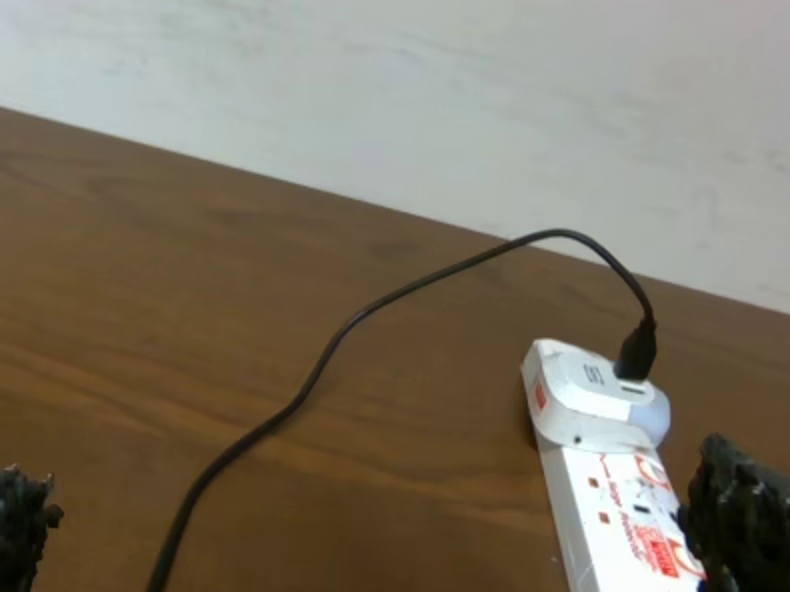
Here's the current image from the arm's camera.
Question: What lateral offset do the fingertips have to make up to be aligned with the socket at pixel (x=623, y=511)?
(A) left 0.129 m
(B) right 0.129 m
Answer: (B) right 0.129 m

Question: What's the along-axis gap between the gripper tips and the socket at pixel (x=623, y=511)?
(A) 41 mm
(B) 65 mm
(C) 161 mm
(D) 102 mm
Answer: (C) 161 mm

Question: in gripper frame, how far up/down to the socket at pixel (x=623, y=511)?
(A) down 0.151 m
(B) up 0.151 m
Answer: (A) down 0.151 m

